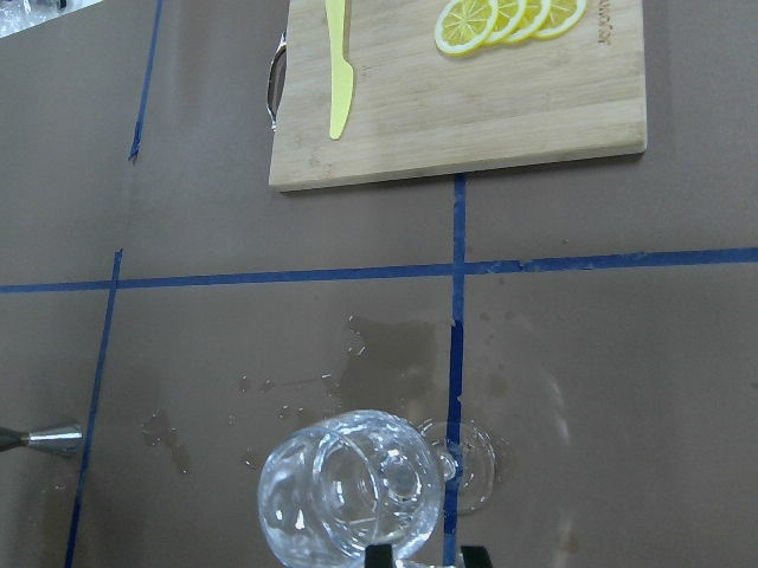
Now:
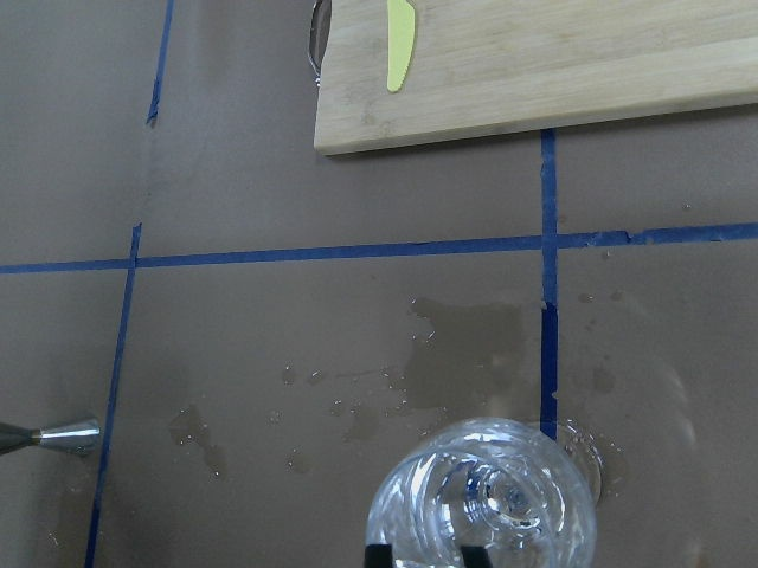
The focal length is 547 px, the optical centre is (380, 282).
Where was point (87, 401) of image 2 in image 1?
[71, 408]
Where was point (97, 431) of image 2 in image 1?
[80, 434]
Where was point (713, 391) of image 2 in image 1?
[582, 394]
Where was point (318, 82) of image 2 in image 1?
[273, 128]
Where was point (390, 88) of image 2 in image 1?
[332, 135]
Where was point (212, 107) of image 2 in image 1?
[185, 147]
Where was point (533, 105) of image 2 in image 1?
[446, 154]
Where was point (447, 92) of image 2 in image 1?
[377, 141]
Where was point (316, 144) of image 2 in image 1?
[271, 183]
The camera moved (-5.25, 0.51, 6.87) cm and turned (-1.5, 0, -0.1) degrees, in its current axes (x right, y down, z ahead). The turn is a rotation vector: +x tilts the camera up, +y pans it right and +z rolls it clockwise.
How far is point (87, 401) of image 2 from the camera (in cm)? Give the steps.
Match in image 1: (71, 408)
Lens distortion: small
With the camera's turn undone = (71, 408) rotated by (1.5, 0, 0.1) degrees = (73, 392)
Parallax in x = 73 − 87 = -14 px
Pixels from centre = 73 − 380 = -307 px
Depth = (focal length × move right − pixels from centre × move ahead) ÷ parallax = (547 × (-5.25) − (-307) × 6.87) ÷ (-14) = (-2871.75 − (-2109.09)) ÷ (-14) = -762.66 ÷ (-14) = 54.5 cm
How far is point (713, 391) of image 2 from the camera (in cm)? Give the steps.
Match in image 1: (582, 394)
Lens distortion: small
With the camera's turn undone = (582, 394) rotated by (1.5, 0, 0.1) degrees = (581, 380)
Parallax in x = 581 − 713 = -132 px
Pixels from centre = 581 − 380 = 201 px
Depth = (focal length × move right − pixels from centre × move ahead) ÷ parallax = (547 × (-5.25) − 201 × 6.87) ÷ (-132) = (-2871.75 − 1380.87) ÷ (-132) = -4252.62 ÷ (-132) = 32.2 cm
